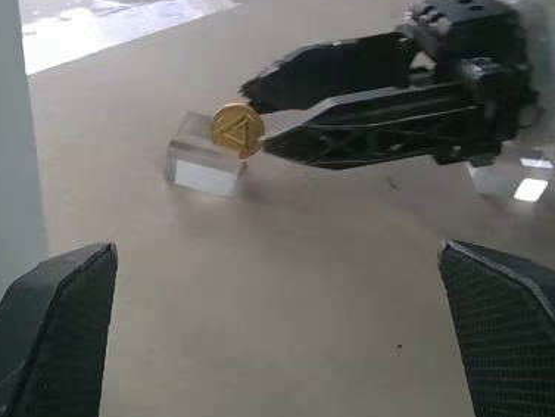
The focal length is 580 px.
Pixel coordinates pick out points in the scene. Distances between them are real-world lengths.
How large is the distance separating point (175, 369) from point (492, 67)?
150 mm

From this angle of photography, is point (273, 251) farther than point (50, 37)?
No

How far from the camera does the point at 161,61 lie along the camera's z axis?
296mm

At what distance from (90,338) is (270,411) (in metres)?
0.096

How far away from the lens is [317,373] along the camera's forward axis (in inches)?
7.00

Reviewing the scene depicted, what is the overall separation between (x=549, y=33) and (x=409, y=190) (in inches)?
3.02

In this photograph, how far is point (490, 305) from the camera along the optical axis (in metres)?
0.087

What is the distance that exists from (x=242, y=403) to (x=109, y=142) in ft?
0.423

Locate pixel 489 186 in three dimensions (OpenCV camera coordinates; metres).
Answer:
(0.091, -0.010, 0.262)

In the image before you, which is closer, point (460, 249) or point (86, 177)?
point (460, 249)

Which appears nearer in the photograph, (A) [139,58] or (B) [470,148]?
(B) [470,148]

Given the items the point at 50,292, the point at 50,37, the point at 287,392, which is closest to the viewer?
the point at 50,292

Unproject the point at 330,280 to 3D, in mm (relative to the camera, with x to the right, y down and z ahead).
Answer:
(18, 25, 207)

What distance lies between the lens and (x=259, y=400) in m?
0.167

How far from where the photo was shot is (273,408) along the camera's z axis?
0.166 m

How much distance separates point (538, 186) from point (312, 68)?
113mm

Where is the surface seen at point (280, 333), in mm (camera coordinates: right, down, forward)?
(0, 40, 187)

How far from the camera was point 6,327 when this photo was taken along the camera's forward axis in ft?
0.212

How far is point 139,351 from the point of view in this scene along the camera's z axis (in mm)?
171

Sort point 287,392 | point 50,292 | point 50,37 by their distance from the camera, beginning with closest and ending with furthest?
point 50,292, point 287,392, point 50,37

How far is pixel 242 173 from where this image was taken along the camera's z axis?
9.49 inches

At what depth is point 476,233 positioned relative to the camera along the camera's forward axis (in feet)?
0.780

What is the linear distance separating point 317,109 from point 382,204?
49mm
